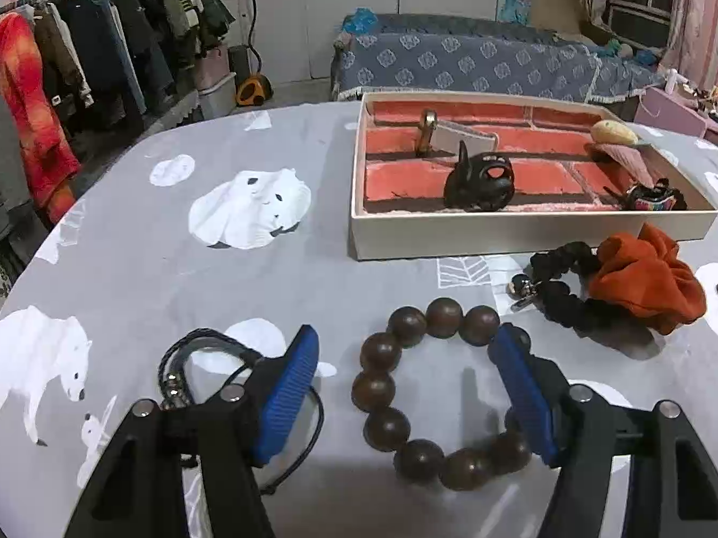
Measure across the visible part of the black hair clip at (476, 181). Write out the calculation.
Real size ≈ 4.9 cm
Edge pixels: (450, 172), (513, 194)
Size in pixels = √((513 - 450)² + (194 - 172)²) = 67 px
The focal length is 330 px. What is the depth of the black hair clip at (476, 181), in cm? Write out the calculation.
Distance = focal length · real size / size in pixels = 330 · 4.9 / 67 = 24.1 cm
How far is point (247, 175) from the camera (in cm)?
27.3
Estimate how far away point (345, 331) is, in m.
0.17
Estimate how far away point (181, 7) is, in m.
1.22
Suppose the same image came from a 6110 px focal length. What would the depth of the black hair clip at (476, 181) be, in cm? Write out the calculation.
Distance = focal length · real size / size in pixels = 6110 · 4.9 / 67 = 446.9 cm
